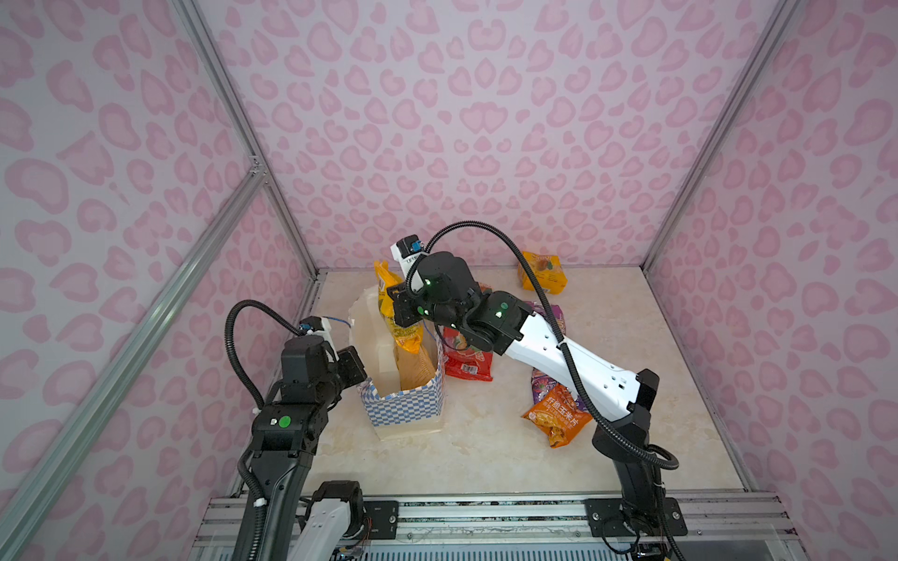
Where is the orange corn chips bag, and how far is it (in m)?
(558, 413), 0.851 m
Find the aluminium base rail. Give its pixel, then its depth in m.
(566, 527), 0.745 m
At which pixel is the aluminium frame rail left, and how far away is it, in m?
(190, 12), 0.684 m
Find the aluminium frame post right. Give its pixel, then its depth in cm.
(785, 9), 70.0 cm
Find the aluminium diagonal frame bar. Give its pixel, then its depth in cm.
(117, 380), 53.2 cm
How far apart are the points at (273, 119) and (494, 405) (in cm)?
91.3
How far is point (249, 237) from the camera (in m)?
0.93
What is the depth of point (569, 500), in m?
0.78
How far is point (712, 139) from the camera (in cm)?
90.4
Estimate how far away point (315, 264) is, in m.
1.24
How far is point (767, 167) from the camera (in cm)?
79.1
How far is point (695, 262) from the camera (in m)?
1.04
